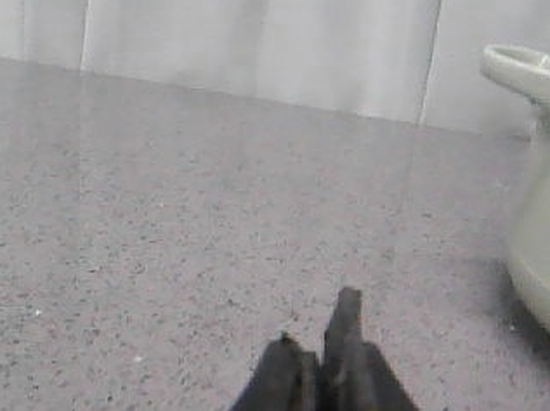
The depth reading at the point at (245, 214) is 49.4 centimeters.
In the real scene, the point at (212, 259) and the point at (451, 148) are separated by 34.5 centimeters, point to point.
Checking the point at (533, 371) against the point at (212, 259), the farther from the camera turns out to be the point at (212, 259).
